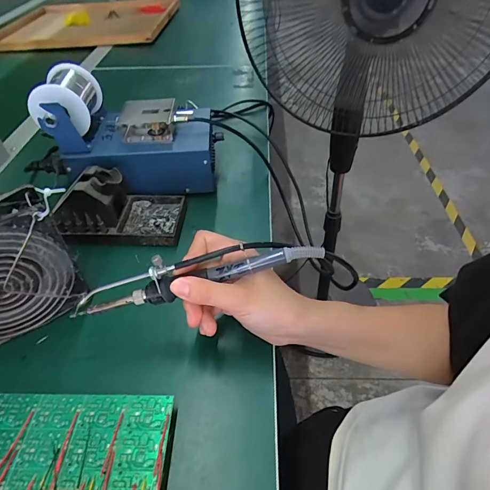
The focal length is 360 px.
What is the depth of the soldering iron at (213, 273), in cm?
29.2
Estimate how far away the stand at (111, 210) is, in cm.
41.9
